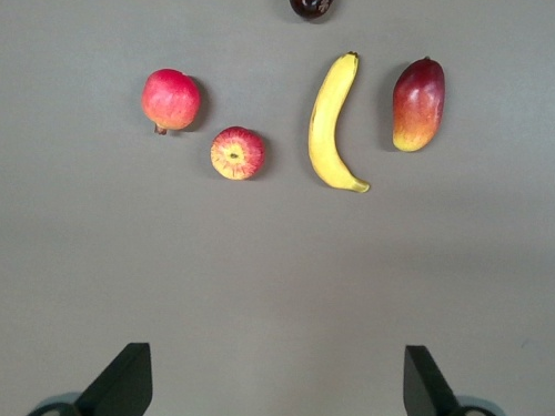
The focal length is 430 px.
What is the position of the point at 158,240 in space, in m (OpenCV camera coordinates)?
(-0.182, 0.049, 0.674)

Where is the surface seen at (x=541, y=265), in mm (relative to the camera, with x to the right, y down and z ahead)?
(393, 86, 615)

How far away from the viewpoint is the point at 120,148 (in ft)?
2.143

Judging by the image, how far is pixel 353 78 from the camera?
0.576 metres

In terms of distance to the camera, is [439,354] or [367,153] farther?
[439,354]

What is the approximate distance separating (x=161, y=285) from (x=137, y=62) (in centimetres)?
33.7

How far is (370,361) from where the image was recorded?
0.671m

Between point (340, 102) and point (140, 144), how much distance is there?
300 mm

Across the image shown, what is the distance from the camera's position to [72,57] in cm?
63.5

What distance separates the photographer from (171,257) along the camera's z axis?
67.7 cm

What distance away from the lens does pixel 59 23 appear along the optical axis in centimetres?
62.8

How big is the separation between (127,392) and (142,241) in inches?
22.30

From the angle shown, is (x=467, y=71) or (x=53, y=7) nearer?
(x=467, y=71)

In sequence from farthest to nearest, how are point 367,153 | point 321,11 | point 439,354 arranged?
point 439,354
point 367,153
point 321,11

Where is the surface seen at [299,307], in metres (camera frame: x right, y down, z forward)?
(0.034, 0.155, 0.669)

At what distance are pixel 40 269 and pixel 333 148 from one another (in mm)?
499

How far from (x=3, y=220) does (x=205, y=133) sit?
1.149ft

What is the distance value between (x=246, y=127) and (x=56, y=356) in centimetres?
49.4

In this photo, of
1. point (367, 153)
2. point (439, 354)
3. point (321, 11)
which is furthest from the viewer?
point (439, 354)

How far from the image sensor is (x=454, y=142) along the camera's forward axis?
0.598 meters

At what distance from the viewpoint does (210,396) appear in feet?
2.338

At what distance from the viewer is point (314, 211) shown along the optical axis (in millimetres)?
639

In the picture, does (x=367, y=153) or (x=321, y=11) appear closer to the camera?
(x=321, y=11)
